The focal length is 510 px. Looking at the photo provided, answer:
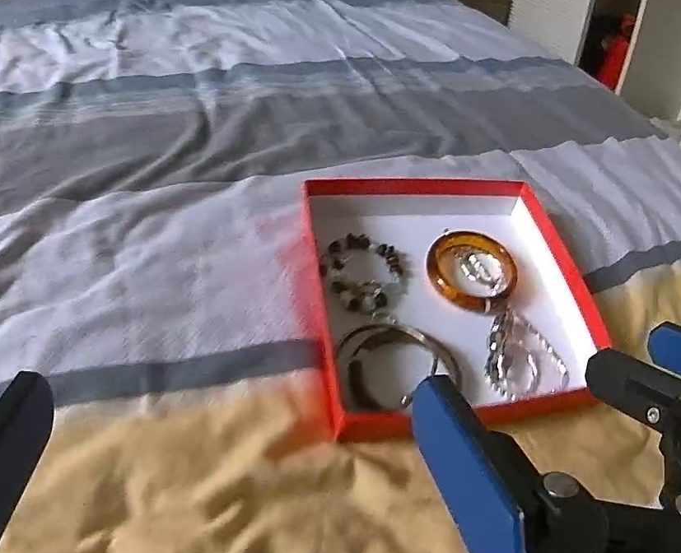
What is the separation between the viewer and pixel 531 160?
21.23 inches

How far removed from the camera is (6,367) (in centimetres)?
27.2

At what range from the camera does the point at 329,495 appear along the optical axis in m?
0.27

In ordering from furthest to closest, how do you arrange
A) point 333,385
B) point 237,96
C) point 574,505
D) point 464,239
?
point 237,96 → point 464,239 → point 333,385 → point 574,505

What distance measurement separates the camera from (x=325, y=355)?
1.008 feet

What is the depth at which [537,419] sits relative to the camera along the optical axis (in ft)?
1.05

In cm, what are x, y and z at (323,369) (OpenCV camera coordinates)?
(-1.0, 5.9, 32.0)

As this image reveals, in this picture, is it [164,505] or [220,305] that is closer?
[164,505]

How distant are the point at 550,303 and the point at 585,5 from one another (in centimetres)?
149.4

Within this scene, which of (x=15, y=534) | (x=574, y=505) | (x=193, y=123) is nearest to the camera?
(x=574, y=505)

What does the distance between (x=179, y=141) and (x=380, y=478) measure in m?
0.37

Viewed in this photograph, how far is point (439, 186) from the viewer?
427 millimetres

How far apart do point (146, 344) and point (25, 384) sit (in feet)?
0.73

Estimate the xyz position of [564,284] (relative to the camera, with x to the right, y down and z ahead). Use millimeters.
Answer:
(185, 9, 389)

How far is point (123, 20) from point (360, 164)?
58.7cm

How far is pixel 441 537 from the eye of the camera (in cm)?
25.5

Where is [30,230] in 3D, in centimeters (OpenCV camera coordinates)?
(-25.0, -3.6, 35.5)

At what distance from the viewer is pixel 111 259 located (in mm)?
355

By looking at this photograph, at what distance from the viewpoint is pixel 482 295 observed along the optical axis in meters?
0.39

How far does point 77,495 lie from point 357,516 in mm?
152

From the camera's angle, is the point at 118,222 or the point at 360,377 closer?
the point at 360,377

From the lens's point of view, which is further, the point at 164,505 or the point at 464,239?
the point at 464,239

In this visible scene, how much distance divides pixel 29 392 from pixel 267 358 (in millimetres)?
229
